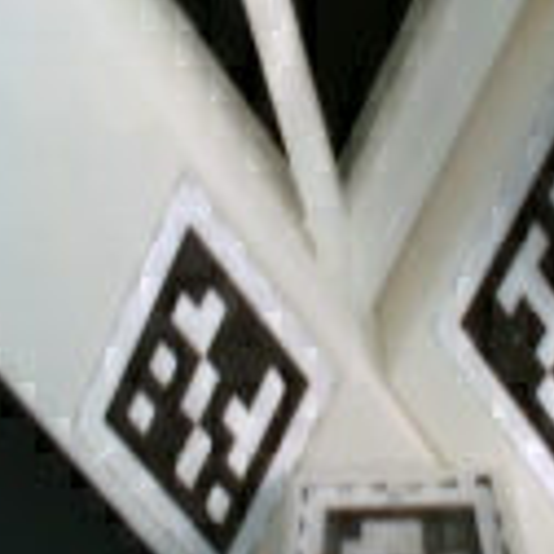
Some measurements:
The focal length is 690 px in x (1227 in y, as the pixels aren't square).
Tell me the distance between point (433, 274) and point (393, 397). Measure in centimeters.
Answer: 1.1 cm.
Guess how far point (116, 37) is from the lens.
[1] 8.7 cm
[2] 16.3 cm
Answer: 1
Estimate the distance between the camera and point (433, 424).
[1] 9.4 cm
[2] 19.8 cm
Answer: 1
